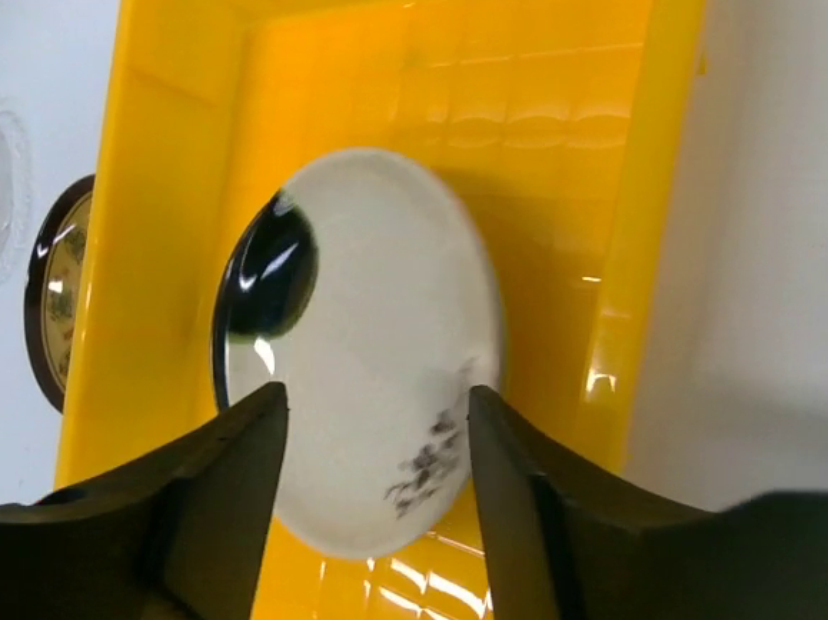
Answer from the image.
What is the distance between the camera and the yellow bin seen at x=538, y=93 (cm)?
21.0 cm

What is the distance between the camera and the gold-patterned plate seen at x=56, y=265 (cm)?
37.7 cm

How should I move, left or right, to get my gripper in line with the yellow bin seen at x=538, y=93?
right

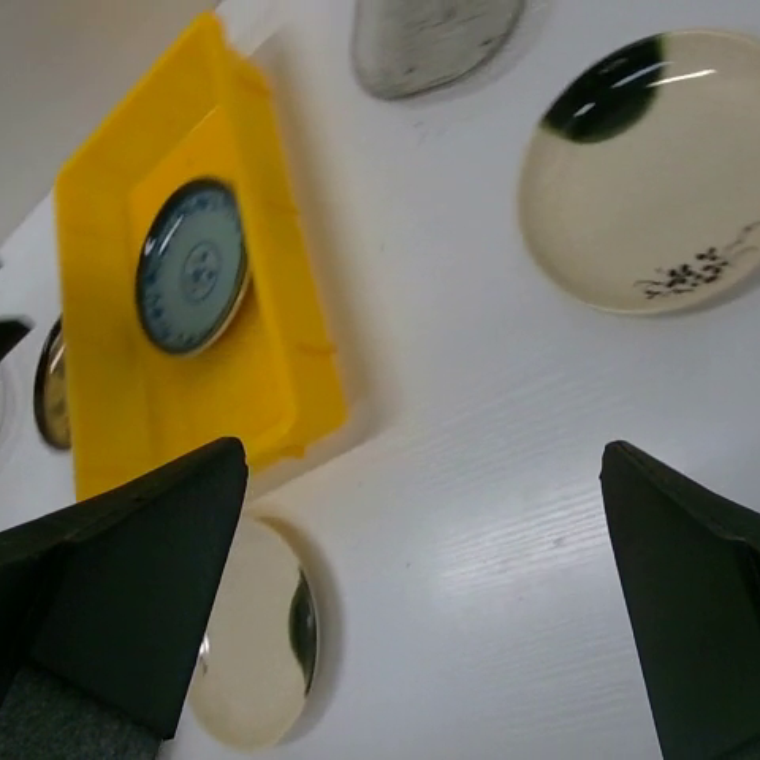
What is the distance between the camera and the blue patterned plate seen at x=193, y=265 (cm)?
52.6 cm

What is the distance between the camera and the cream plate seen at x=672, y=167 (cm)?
32.5 cm

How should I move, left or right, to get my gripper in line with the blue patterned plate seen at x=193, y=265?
left

